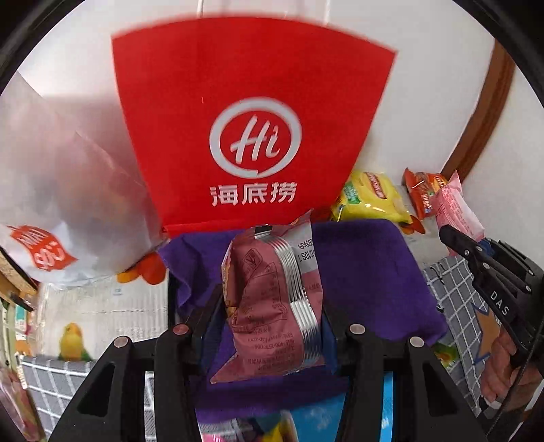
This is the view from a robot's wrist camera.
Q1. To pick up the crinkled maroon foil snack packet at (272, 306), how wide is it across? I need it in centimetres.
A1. 4.5 cm

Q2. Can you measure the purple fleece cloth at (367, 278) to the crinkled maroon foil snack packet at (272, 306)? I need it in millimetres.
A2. 225 mm

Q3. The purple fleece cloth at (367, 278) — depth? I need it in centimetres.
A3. 26.4 cm

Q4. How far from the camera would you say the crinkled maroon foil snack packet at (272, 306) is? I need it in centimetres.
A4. 8.7 cm

